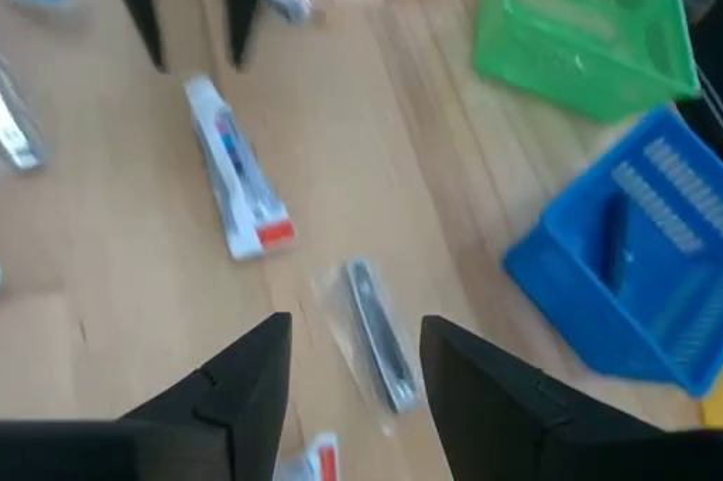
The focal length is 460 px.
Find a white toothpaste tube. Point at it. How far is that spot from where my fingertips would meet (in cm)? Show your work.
Where the fingertips would meet: at (368, 330), depth ≈ 10.9 cm
White toothpaste tube: at (259, 227), depth ≈ 23.1 cm
Ahead = object depth - fingertip depth = 23.1 - 10.9 = 12.2 cm
Right of the fingertips ≈ -4.3 cm
Down from the fingertips ≈ -3.1 cm
Total distance = sqrt(ahead^2 + right^2 + down^2) = sqrt(12.2^2 + (-4.3)^2 + (-3.1)^2) = 13.3 cm
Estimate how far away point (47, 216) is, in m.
0.214
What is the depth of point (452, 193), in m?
0.287
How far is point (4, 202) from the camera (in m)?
0.211
